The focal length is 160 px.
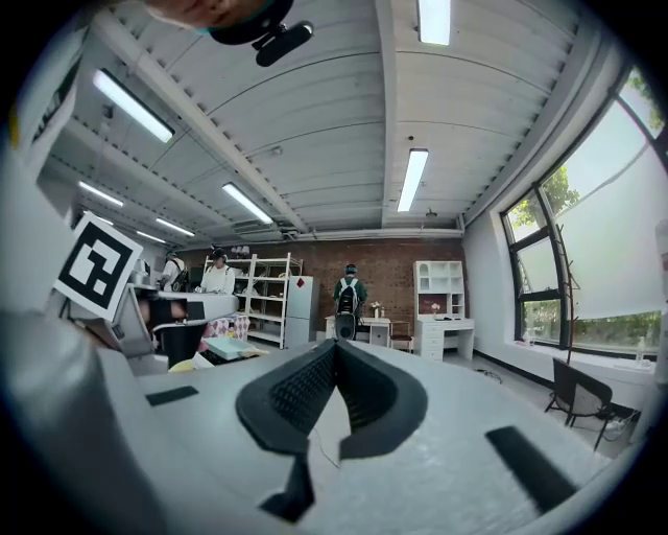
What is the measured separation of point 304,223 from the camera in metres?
3.815

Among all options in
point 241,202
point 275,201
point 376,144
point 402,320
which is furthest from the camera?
point 402,320

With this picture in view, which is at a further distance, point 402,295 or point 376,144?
point 402,295

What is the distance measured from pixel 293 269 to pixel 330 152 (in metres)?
2.779

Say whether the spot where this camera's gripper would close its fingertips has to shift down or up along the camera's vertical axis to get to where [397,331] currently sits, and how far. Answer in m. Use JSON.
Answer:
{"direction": "down", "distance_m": 1.354}

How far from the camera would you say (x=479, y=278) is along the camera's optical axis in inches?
97.18

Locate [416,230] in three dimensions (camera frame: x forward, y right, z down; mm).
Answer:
(3054, 1701, -712)

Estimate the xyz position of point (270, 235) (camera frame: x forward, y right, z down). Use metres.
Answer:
(3.891, -1.698, -0.747)

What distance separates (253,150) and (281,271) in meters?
2.826

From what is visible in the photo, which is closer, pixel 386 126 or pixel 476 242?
pixel 386 126

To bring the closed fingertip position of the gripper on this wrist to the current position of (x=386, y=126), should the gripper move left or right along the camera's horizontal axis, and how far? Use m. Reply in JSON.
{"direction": "right", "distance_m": 0.509}

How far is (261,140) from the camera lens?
157.2 centimetres

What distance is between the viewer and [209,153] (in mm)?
1614

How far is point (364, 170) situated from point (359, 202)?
2.618ft

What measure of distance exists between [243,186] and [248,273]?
205.7 centimetres

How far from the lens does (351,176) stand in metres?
2.203

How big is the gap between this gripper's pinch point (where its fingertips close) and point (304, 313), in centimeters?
307.9

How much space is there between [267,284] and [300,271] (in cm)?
96.5

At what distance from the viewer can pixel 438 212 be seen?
286.6cm

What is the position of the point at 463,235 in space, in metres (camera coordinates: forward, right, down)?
(2.970, 2.910, -0.652)

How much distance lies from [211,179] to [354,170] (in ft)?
8.152

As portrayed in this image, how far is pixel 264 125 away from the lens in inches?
54.15

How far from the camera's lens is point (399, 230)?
3.145 m

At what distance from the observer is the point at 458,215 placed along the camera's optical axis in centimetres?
283.6

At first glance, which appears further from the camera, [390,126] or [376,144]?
[376,144]

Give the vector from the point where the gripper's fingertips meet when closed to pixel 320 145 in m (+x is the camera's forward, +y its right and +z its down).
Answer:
(1.587, -0.181, -1.538)

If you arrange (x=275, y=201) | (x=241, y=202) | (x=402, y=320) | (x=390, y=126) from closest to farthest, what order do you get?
1. (x=390, y=126)
2. (x=241, y=202)
3. (x=275, y=201)
4. (x=402, y=320)
